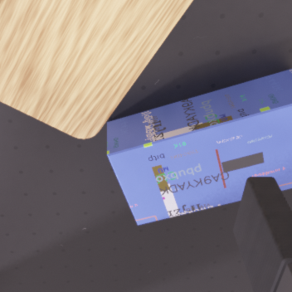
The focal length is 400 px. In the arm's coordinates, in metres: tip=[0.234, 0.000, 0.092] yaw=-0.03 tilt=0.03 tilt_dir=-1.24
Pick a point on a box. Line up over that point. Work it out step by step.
Box: pixel (215, 146)
Going straight down, the gripper lands at: (107, 61)
Offset right in the image ≈ 0.059 m
Offset up in the image ≈ -0.033 m
Image right, in the arm's axes = (cos(yaw), sin(yaw)) = (cos(-0.03), sin(-0.03)) = (1.000, -0.030)
Image up, in the arm's axes = (-sin(yaw), cos(yaw)) = (0.030, 1.000)
Move = offset right × image right + offset up × image up = 0.059 × (1.000, -0.030) + (-0.033) × (0.030, 1.000) = (0.058, -0.035) m
New position = tip + move = (0.234, 0.000) + (0.058, -0.035) = (0.292, -0.035) m
Length of the move = √(0.058² + (-0.035)²) = 0.068 m
Lined up already (within 0.02 m)? 0.068 ≥ 0.02, so no
